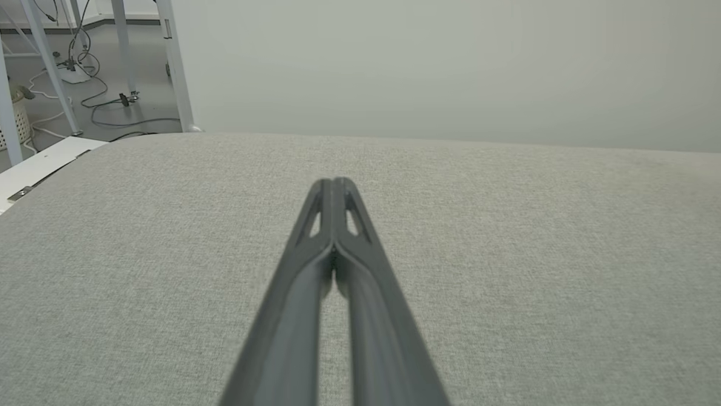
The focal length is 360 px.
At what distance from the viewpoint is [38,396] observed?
19.1 centimetres

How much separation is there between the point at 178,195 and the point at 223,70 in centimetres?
40.4

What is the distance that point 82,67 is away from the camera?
165.9cm

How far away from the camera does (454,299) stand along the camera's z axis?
0.262 meters

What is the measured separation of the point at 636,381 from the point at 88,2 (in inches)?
119.32

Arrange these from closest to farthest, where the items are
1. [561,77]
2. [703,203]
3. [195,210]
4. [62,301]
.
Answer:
1. [62,301]
2. [195,210]
3. [703,203]
4. [561,77]

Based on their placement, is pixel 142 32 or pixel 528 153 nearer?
pixel 528 153

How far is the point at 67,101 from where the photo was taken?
1.122 m

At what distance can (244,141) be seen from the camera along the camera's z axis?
1.473 feet

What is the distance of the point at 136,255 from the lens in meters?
0.275

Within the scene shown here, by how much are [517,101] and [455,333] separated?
0.542 m

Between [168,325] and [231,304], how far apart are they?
42 millimetres

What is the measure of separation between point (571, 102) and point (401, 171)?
17.62 inches

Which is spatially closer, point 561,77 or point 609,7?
point 609,7

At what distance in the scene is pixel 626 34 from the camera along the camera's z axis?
58.7 cm

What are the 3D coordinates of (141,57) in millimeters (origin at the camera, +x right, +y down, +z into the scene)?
(-1318, -875, 1957)

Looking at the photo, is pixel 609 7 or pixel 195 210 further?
pixel 609 7

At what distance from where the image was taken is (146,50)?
2.077 meters

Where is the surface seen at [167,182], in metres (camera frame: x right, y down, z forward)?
(-0.200, -0.021, 0.355)

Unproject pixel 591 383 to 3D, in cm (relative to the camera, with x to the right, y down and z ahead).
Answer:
(13.1, 10.2, 22.6)

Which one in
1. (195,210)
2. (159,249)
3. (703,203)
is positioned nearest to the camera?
(159,249)

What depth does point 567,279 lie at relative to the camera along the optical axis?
283 mm
